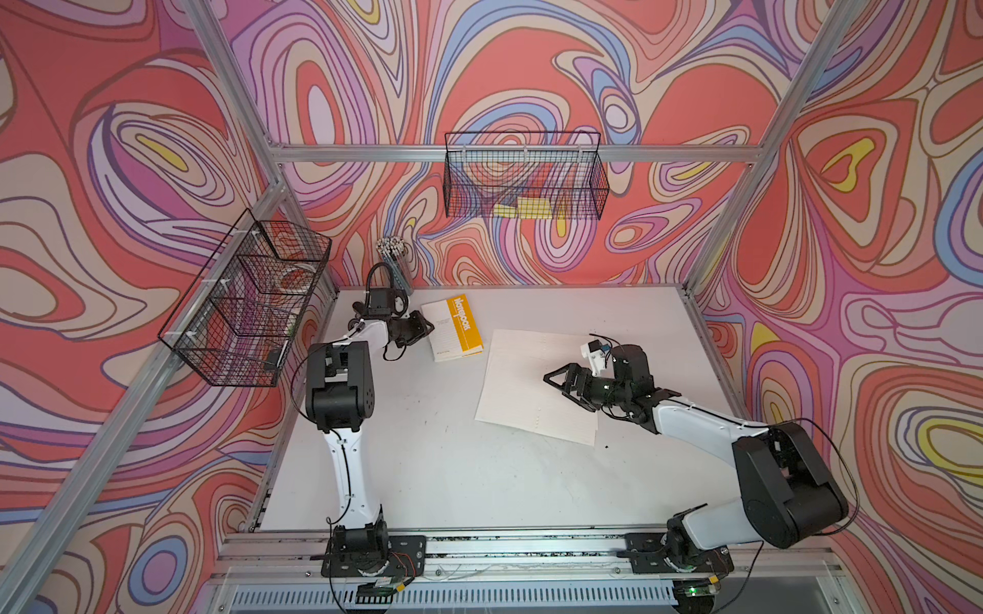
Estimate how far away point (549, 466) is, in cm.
86.4
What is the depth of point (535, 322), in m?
1.130
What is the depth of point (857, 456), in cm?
69.5
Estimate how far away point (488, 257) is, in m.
1.186
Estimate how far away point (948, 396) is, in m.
0.555
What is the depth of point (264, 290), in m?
0.839
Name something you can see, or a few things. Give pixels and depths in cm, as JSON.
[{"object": "yellow sticky notes", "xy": [524, 208], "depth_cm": 83.7}, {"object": "mesh pencil cup", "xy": [393, 248], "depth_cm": 106.7}]
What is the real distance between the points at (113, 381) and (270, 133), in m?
0.623
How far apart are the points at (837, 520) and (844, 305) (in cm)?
45.8
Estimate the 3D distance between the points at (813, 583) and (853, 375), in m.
0.413
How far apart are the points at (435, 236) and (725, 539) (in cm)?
95.5
